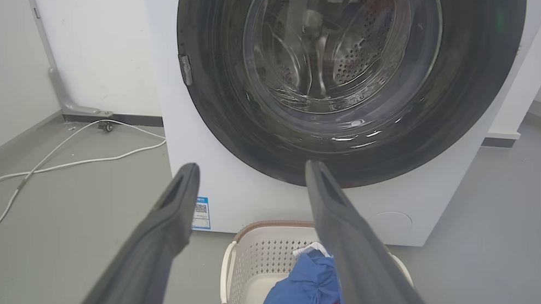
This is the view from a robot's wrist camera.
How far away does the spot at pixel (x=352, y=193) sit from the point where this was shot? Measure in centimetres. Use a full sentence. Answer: The distance between the lens and the spot at pixel (x=352, y=193) is 58.0 centimetres.
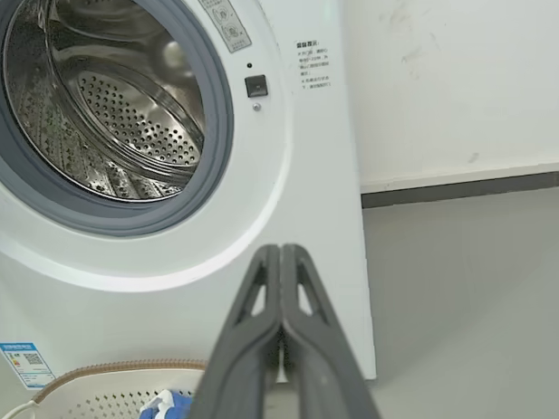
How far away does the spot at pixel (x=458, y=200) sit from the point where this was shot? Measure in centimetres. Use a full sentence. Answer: The distance between the lens and the spot at pixel (x=458, y=200) is 114.6 centimetres.
